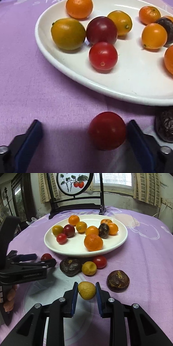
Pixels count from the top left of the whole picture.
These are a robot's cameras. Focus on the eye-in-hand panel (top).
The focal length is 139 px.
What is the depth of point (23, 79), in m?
0.147
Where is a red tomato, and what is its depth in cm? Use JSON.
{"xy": [106, 129], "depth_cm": 9.5}
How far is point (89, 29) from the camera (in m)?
0.151
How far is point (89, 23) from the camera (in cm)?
15.2
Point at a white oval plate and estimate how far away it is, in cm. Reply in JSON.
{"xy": [130, 85], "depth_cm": 13.7}
